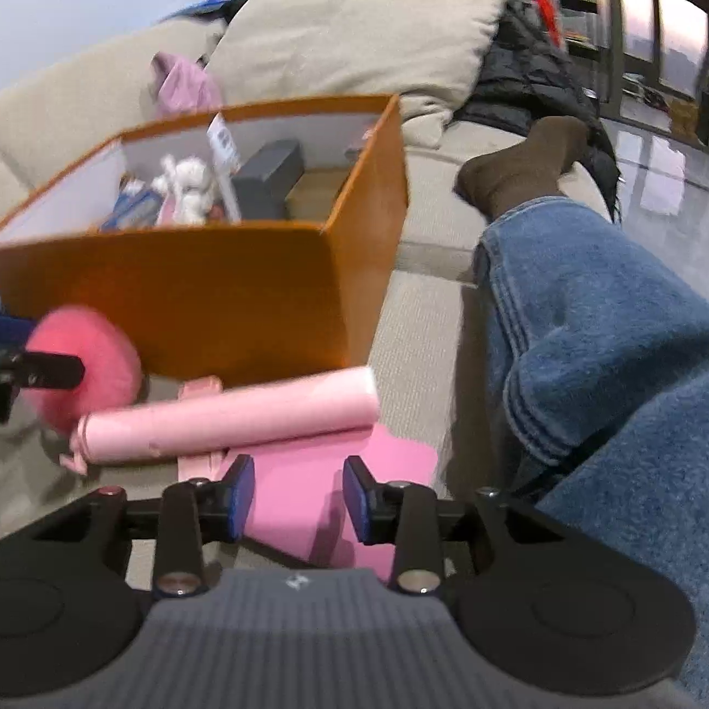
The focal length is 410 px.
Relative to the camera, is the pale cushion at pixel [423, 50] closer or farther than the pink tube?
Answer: farther
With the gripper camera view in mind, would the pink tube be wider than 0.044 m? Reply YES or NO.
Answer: NO
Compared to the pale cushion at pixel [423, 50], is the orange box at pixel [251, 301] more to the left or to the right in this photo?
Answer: left
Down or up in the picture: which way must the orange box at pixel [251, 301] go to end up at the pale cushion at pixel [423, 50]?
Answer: up
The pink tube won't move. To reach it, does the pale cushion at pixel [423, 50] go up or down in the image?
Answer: down
